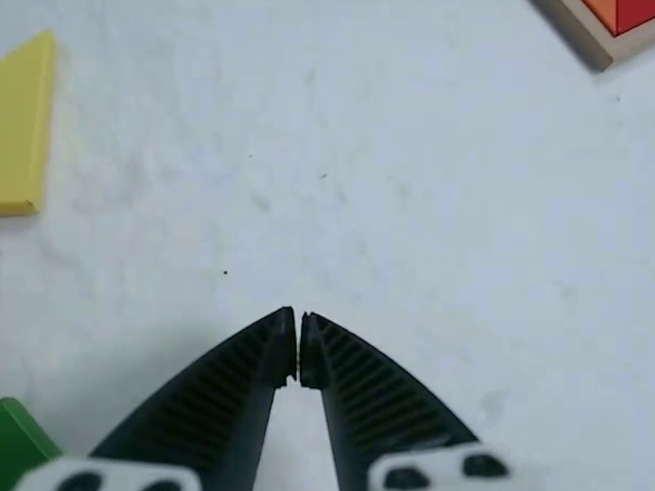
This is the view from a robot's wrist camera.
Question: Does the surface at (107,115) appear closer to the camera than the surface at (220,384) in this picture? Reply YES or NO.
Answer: NO

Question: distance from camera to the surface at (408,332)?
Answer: roughly 6.6 in

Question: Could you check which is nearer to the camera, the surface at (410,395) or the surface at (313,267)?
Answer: the surface at (410,395)

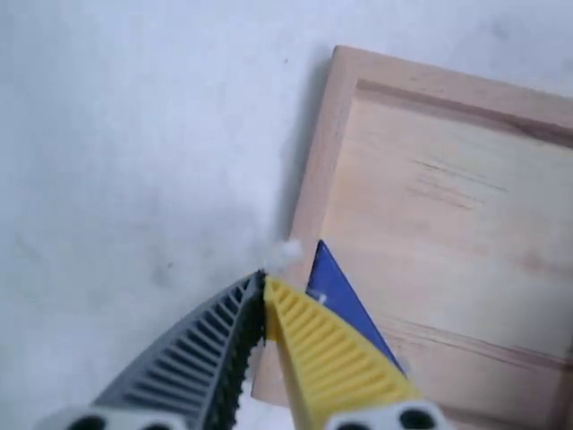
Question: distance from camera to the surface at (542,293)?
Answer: roughly 5.7 in

